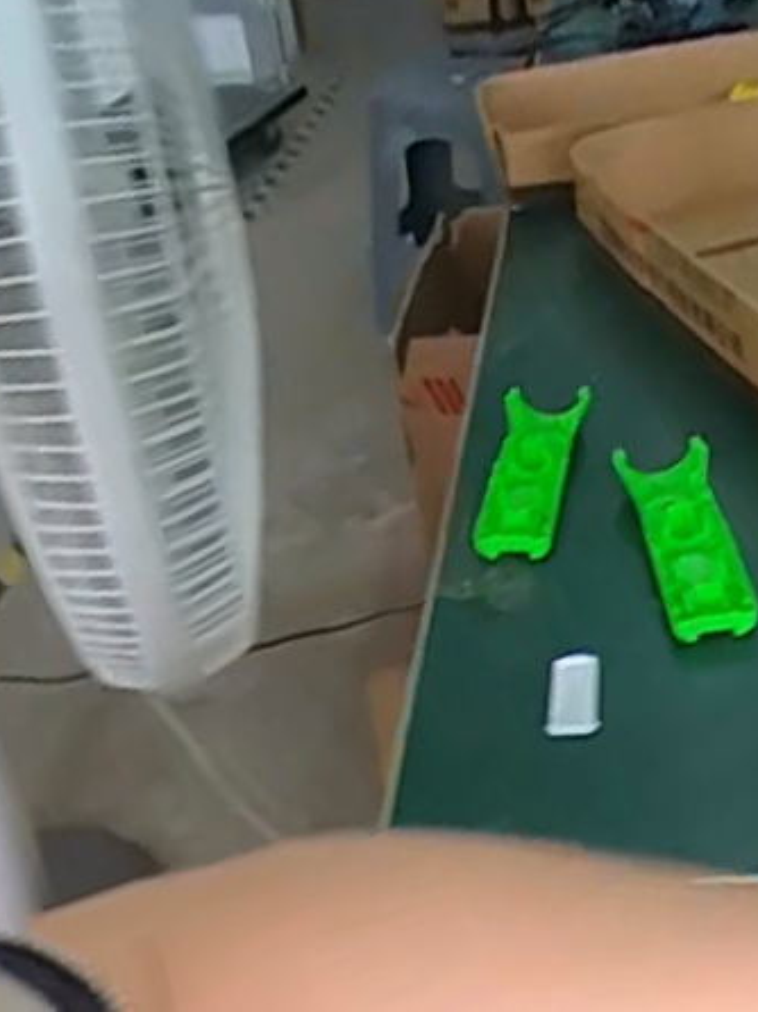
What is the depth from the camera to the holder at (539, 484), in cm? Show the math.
Opposite edges: (582, 385), (541, 560)
Actual span across the line of sight ≈ 11.0 cm
Span in pixels = √((582 − 541)² + (560 − 385)²) = 180 px
Focal length ≈ 1340 px
Depth = focal length × actual span ÷ span in pixels = 1340 × 11.0 ÷ 180 = 81.9 cm
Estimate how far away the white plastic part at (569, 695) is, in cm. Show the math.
Opposite edges: (572, 653), (572, 737)
Actual span across the line of sight ≈ 4.1 cm
Span in pixels = 737 − 653 = 84 px
Depth = focal length × actual span ÷ span in pixels = 1340 × 4.1 ÷ 84 = 65.4 cm
